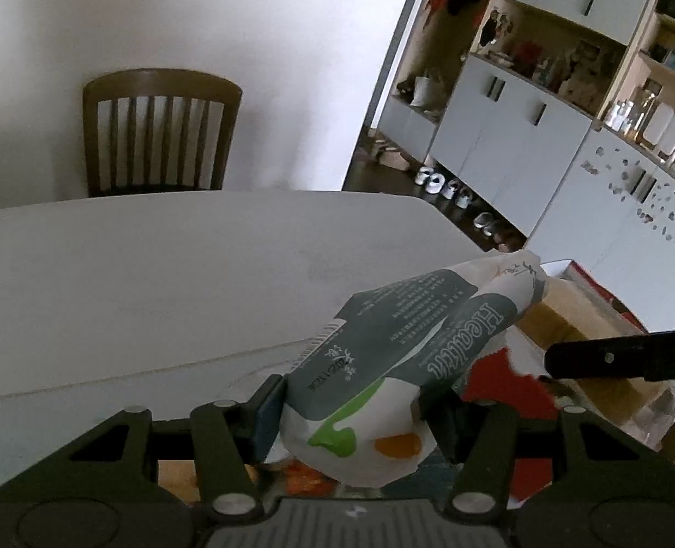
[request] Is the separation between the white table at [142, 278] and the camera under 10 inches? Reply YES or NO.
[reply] NO
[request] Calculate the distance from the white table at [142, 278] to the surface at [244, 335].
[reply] About 5.5 inches, straight-line.
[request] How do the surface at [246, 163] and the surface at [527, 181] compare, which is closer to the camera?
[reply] The surface at [246, 163], it seems.
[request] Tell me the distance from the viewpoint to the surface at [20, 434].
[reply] The camera is 9.6 inches from the surface at [20, 434].
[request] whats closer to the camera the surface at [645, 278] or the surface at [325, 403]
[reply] The closer one is the surface at [325, 403].
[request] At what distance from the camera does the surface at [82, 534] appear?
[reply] It's 1.7 inches away.
